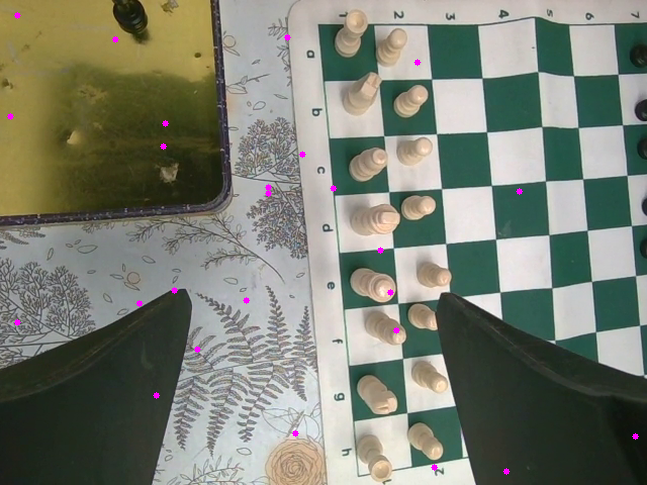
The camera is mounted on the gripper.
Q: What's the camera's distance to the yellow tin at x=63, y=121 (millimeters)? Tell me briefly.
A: 254 mm or so.
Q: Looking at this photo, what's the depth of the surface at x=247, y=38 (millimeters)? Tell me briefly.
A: Estimated at 276 mm.
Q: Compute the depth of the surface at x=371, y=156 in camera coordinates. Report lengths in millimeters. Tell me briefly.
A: The surface at x=371, y=156 sits about 243 mm away.
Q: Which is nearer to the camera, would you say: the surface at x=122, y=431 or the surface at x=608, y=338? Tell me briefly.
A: That would be the surface at x=122, y=431.
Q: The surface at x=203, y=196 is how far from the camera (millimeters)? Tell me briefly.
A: It's 265 mm away.
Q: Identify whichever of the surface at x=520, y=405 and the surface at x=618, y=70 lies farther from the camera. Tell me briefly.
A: The surface at x=618, y=70, by depth.
